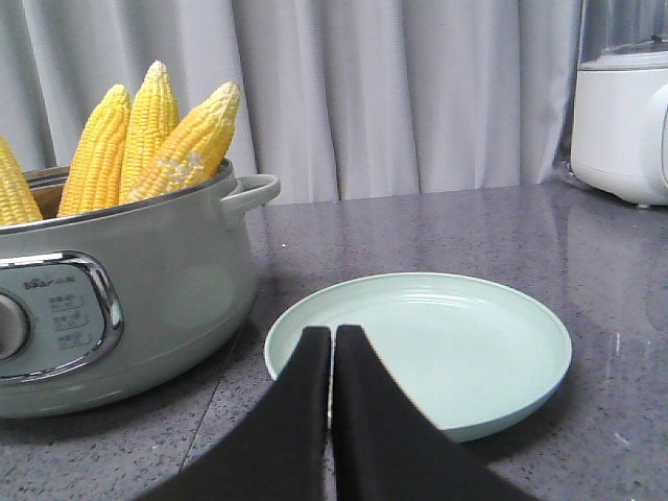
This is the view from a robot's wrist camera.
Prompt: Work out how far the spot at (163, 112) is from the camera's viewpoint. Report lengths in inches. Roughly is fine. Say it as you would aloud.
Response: eighteen inches

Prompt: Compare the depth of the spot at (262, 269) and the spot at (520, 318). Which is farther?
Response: the spot at (262, 269)

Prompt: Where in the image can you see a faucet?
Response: not visible

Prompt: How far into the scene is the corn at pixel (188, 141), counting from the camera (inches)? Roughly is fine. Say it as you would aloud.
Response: sixteen inches

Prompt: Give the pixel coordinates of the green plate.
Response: (450, 334)

